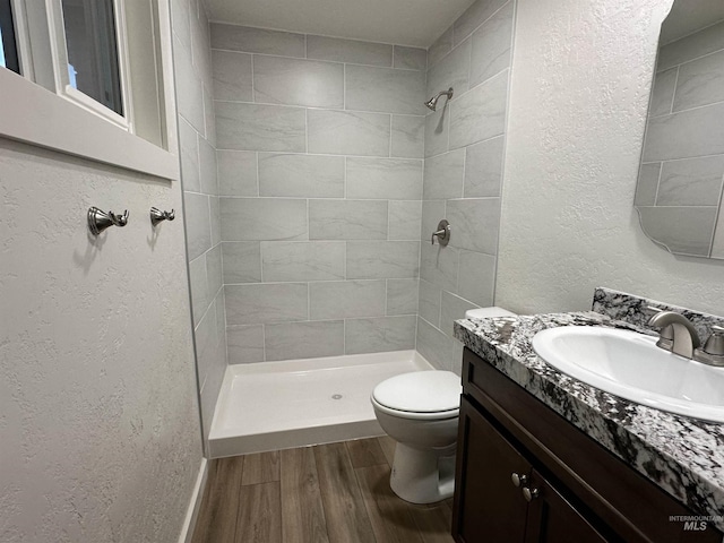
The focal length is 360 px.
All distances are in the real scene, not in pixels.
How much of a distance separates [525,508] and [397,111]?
89.5 inches

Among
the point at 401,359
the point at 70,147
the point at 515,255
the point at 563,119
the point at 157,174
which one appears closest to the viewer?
the point at 70,147

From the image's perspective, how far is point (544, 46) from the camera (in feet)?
4.77

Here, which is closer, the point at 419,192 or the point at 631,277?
the point at 631,277

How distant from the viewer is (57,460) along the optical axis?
575 millimetres

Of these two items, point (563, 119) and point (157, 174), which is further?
point (563, 119)

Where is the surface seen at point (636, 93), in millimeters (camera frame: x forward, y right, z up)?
(1086, 828, 538)

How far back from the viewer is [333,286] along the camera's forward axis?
254 centimetres

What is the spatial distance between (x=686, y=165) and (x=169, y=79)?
160 cm

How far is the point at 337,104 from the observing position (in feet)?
7.61

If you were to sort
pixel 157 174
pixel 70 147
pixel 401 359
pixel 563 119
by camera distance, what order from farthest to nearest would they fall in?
pixel 401 359, pixel 563 119, pixel 157 174, pixel 70 147

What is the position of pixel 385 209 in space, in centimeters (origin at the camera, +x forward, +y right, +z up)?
(251, 16, 43)

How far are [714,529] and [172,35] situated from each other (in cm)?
182

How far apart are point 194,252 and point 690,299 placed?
66.8 inches

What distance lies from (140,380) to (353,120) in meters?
1.97

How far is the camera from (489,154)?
1800 millimetres

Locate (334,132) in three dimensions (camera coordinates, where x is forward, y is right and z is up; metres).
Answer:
(2.34, -0.18, 0.90)

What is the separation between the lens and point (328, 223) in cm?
244

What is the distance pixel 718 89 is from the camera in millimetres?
890

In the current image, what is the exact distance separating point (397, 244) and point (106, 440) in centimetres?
207

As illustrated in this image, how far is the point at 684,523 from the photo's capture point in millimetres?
490

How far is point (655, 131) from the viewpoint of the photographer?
104 cm
